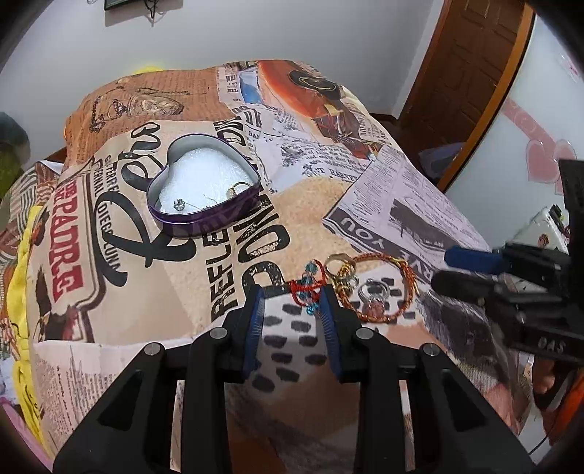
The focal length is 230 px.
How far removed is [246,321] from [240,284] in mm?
50

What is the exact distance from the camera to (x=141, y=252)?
0.158m

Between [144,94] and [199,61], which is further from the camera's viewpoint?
[199,61]

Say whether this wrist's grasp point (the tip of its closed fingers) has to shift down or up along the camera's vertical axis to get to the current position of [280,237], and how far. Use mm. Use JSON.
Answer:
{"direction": "up", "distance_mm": 33}

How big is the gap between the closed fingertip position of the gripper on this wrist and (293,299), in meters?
0.004

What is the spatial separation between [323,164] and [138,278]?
0.698ft

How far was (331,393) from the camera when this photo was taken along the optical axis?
93 millimetres

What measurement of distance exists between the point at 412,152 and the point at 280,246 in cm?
188.0

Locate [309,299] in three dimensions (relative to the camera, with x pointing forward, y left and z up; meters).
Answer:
(0.133, -0.010, -0.039)

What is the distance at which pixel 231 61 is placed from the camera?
0.958 meters

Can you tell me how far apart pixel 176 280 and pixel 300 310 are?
97mm

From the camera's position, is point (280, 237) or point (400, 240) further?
point (400, 240)

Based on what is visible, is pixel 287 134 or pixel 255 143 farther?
pixel 287 134

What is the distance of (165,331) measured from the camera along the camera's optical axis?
12.3cm

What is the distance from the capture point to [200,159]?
20.1 centimetres

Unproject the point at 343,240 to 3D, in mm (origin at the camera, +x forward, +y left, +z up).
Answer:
(173, -40, -4)

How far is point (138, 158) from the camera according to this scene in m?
0.203

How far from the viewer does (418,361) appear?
62mm

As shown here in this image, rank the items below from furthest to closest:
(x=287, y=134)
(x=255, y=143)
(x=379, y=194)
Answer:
1. (x=287, y=134)
2. (x=255, y=143)
3. (x=379, y=194)

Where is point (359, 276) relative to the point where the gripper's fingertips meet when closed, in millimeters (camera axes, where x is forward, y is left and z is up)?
(21, -47, 5)

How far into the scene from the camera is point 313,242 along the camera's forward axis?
162 mm

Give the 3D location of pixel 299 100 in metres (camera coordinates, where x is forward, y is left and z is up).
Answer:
(0.498, -0.017, 0.342)

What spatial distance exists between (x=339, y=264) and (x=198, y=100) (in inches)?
20.23

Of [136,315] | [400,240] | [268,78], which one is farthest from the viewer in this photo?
[268,78]

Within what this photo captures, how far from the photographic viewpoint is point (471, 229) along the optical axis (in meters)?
0.278

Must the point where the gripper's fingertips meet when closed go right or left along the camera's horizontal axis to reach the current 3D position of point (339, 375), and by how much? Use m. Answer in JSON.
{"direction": "right", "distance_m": 0.017}

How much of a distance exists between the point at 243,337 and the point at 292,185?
6.37 inches
